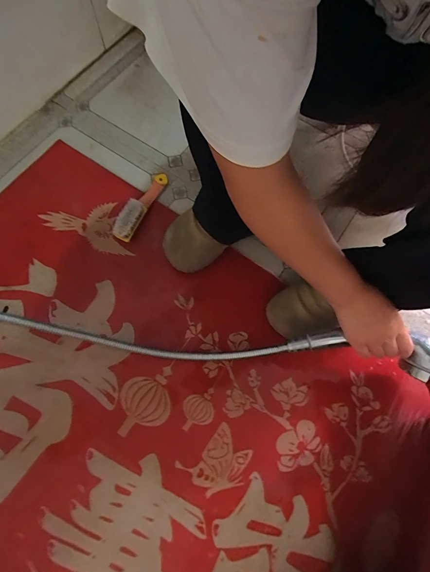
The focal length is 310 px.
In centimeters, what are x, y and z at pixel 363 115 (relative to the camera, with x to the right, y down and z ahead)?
(19.2, -22.1, 39.9)

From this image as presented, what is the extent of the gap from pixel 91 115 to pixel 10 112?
0.153 meters

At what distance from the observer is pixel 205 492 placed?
43.8cm

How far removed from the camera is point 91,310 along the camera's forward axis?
527 mm

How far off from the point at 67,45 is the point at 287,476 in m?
0.983

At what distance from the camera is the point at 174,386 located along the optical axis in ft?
1.598

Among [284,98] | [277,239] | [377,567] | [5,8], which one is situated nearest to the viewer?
[284,98]

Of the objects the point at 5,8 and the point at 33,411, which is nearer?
the point at 33,411

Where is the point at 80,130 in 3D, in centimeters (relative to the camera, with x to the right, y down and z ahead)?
(-28.6, -33.1, 65.7)

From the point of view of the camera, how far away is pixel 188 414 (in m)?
0.473

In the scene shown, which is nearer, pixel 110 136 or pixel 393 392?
pixel 393 392

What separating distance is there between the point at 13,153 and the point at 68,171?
123 mm

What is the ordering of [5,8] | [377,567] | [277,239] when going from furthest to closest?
[5,8] → [377,567] → [277,239]

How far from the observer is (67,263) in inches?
21.92

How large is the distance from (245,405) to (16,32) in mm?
800

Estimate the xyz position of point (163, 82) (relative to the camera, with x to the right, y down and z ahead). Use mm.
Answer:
(-116, -457, 694)

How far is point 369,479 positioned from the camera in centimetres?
44.7

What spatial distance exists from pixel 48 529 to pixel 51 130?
72.1cm

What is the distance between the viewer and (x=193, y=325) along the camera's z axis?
0.518 metres

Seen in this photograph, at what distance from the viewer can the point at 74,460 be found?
0.452 meters

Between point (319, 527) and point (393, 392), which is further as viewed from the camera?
point (393, 392)

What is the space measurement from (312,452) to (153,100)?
75.2 centimetres

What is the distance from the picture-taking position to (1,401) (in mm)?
478
